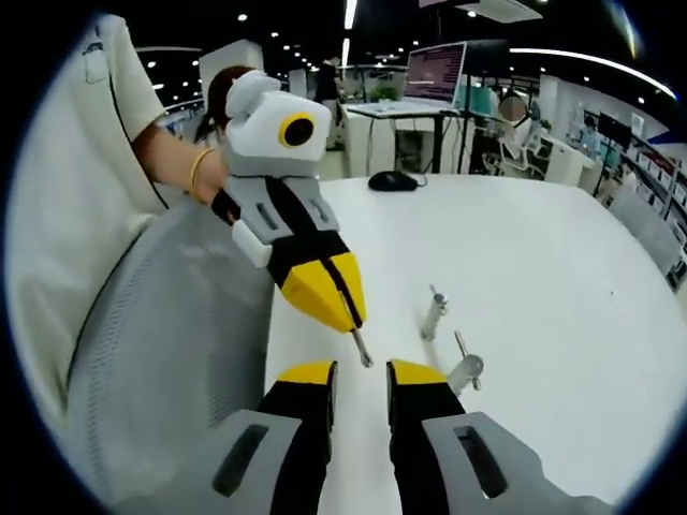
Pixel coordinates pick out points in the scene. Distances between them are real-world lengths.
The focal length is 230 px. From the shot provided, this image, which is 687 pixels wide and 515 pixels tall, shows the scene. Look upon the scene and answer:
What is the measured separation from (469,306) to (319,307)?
0.203m

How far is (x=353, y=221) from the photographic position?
0.397 m

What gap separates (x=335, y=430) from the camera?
0.159m

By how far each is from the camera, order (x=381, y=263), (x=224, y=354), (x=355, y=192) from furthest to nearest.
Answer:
(x=355, y=192) > (x=381, y=263) > (x=224, y=354)

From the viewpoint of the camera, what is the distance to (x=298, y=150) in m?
0.150

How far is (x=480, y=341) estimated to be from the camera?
0.212m

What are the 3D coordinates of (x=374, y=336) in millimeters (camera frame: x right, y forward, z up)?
(20, 232, -79)

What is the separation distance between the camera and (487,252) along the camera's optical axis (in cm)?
31.7

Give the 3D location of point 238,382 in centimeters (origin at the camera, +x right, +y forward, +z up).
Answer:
(-12.9, 20.3, -13.4)

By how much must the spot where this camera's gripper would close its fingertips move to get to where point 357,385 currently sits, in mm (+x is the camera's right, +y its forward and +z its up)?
(-1, 67, -55)

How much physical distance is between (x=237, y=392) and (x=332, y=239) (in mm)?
198

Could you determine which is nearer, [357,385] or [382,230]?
[357,385]

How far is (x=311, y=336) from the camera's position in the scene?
0.772 feet

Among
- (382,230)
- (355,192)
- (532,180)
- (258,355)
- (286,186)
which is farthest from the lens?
(532,180)

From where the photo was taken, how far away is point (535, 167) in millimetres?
2470

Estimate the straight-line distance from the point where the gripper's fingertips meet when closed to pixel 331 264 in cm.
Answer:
6.5

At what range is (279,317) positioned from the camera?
255 millimetres

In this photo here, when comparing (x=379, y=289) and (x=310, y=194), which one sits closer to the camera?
(x=310, y=194)

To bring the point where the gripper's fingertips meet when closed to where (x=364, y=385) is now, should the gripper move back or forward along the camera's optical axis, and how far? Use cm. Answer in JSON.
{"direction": "forward", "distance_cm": 6.6}

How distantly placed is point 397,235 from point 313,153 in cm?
22.5

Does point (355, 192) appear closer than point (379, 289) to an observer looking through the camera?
No

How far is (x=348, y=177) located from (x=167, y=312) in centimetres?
251.3

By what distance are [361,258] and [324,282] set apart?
20.0 cm

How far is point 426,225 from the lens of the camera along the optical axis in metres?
0.376

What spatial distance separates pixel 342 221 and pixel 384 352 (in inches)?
9.83

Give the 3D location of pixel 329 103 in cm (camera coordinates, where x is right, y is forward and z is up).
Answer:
(-40.6, 291.6, 247.7)

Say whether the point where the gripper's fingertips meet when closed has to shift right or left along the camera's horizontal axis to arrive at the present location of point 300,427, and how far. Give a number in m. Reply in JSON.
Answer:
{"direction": "left", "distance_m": 0.022}
